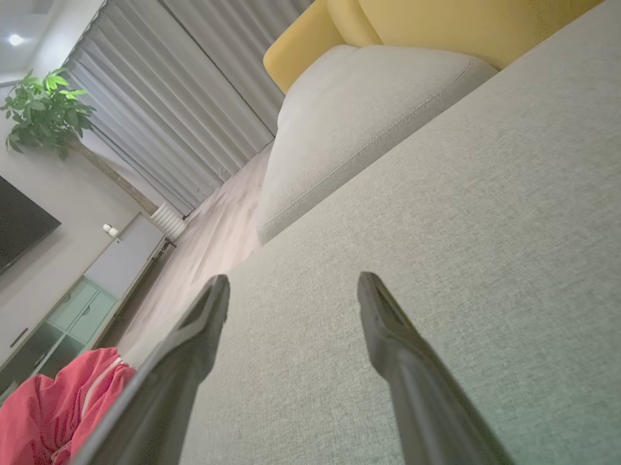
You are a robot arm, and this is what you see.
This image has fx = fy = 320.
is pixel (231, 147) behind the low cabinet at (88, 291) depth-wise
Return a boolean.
true
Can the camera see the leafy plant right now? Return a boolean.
true
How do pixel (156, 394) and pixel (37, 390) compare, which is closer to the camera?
pixel (156, 394)
